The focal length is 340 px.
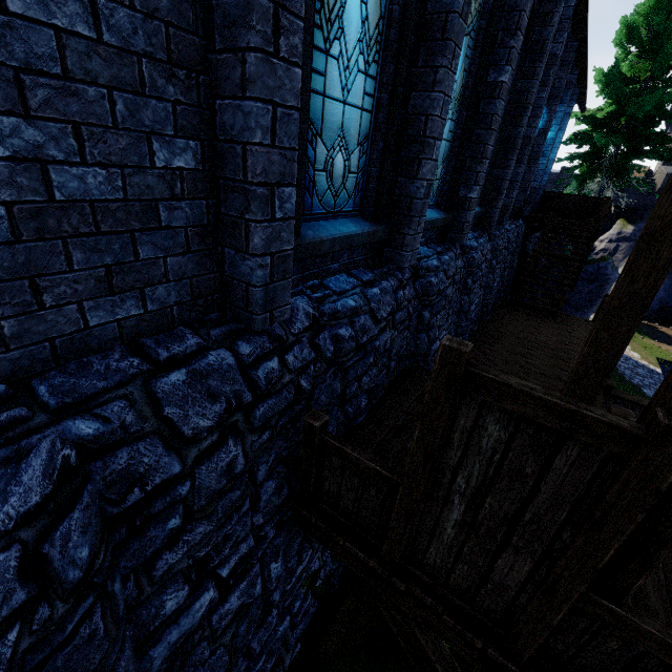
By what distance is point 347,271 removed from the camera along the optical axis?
452 centimetres

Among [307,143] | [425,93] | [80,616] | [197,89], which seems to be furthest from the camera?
[425,93]

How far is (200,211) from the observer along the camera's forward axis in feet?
8.11

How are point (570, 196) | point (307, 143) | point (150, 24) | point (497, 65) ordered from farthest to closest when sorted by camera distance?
point (570, 196)
point (497, 65)
point (307, 143)
point (150, 24)

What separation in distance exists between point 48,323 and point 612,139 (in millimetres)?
23959

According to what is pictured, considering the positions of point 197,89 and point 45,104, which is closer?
point 45,104

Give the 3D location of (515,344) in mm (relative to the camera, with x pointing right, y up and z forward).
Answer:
(5270, -263, 9891)

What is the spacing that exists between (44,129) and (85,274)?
74 centimetres

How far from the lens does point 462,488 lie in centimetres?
228

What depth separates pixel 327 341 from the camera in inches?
141

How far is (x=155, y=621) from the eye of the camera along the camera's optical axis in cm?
221

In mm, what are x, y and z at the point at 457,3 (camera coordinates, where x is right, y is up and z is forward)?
(1339, 3670, 3711)

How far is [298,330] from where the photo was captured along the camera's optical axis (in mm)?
3312

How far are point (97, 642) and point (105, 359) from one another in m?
1.50

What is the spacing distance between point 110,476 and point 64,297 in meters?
1.06

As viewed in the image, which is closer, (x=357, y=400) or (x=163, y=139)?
(x=163, y=139)

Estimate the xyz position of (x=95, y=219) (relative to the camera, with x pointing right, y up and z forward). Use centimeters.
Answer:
(-140, 67, 195)

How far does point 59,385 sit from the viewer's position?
1.90 metres

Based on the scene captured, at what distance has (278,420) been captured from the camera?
119 inches

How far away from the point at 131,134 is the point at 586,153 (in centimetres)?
2314

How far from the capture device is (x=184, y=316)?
2664 mm

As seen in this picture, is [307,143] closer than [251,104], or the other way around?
[251,104]

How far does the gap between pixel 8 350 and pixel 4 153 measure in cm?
99
